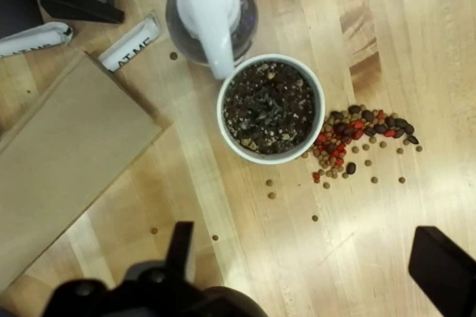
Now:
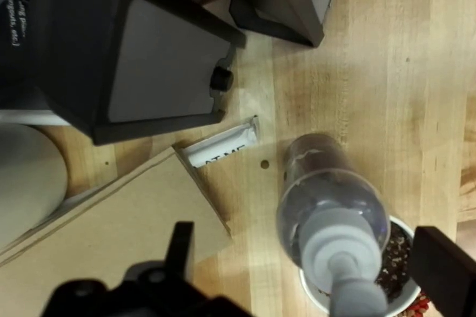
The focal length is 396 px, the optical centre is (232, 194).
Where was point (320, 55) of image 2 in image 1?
out of view
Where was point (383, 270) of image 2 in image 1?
[294, 115]
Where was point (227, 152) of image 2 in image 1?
[135, 48]
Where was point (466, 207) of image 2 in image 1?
[352, 51]
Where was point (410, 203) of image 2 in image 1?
[306, 59]
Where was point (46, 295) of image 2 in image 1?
[1, 231]
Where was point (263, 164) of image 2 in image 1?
[172, 56]
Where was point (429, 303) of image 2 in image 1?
[346, 147]
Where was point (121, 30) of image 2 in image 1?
out of view
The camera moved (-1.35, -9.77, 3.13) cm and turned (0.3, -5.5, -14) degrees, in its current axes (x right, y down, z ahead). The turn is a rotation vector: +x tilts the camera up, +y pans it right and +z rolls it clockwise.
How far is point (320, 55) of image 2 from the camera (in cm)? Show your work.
Match in image 1: out of view, so can't triangulate
Estimated depth ≈ 28.4 cm
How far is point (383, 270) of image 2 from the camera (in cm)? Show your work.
Match in image 1: (294, 115)
Lens distortion: small
Corrected for the turn = (294, 115) rotated by (-0.3, 5.5, 14) degrees = (351, 138)
Shift in y = 138 - 270 = -132 px
Pixels from centre = 138 - 194 = -56 px
Depth = (focal length · move down - pixels from centre · move ahead) / shift = (396 · (-9.77) - (-56) · 3.13) / (-132) = (-3868.92 - (-175.28)) / (-132) = -3693.64 / (-132) = 28.0 cm
